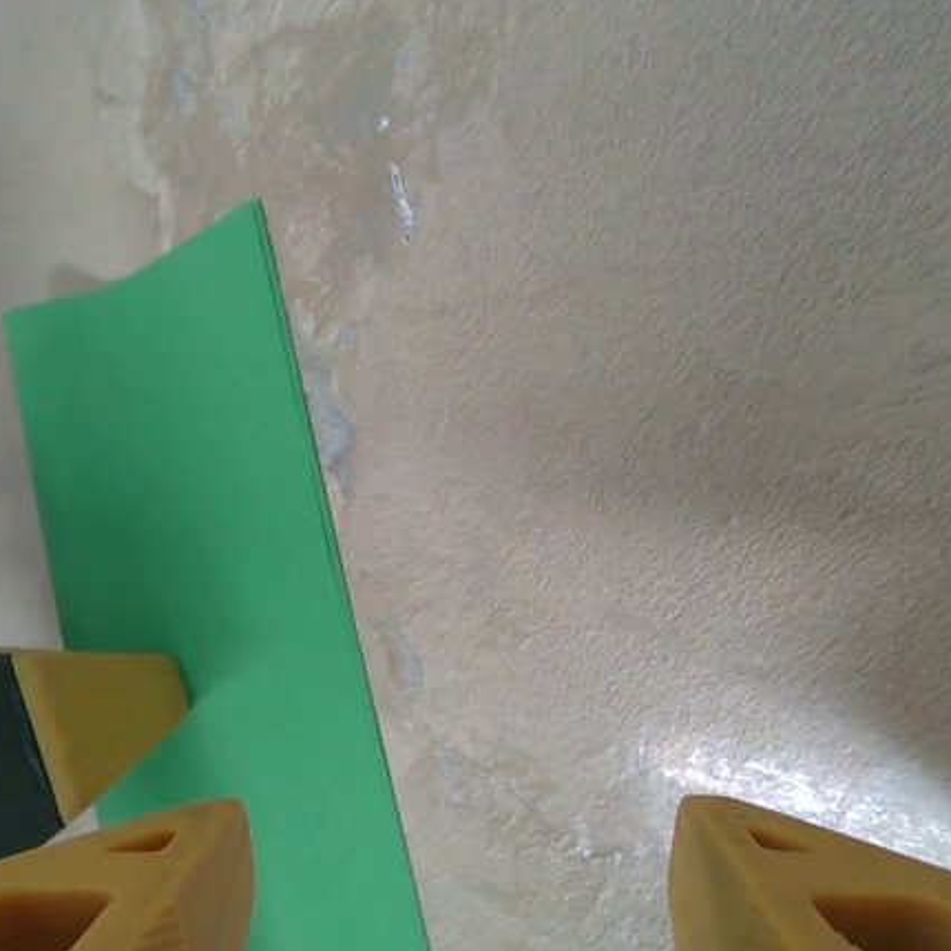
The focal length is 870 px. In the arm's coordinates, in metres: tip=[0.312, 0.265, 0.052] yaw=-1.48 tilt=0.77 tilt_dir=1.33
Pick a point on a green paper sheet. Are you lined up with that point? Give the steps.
Green paper sheet: pixel (184, 511)
Going straight down, the gripper lands at: (656, 715)
Error right in the picture ~ -0.122 m
Error up in the picture ~ 0.011 m
Picture right, in the arm's axes = (cos(yaw), sin(yaw)) = (cos(-1.48), sin(-1.48)) = (0.091, -0.996)
Picture up, in the arm's axes = (-sin(yaw), cos(yaw)) = (0.996, 0.091)
Move = error right * picture right + error up * picture up = -0.122 * (0.091, -0.996) + 0.011 * (0.996, 0.091) = (0.000, 0.123) m
New position = tip + move = (0.312, 0.265) + (0.000, 0.123) = (0.312, 0.388) m
Distance to move = sqrt(0.000**2 + 0.123**2) = 0.123 m
Lined up (within 0.02 m)? 0.123 >= 0.02, so no
